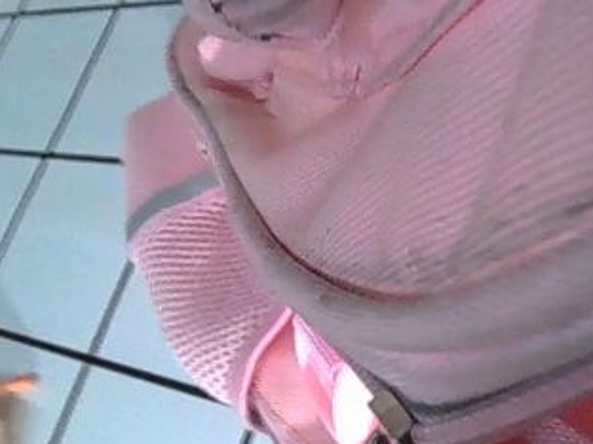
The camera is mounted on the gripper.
How far back from the lens is the spot at (113, 251)?
36.9 cm
How far back from the lens is the spot at (90, 439)?
32.0 cm
How far back from the lens is the spot at (90, 306)?
35.9 cm
How far back from the lens is the spot at (82, 272)?
37.4 cm
How far back from the lens is the spot at (73, 122)?
43.6 cm
How far back from the lens is the spot at (84, 407)?
33.1 cm
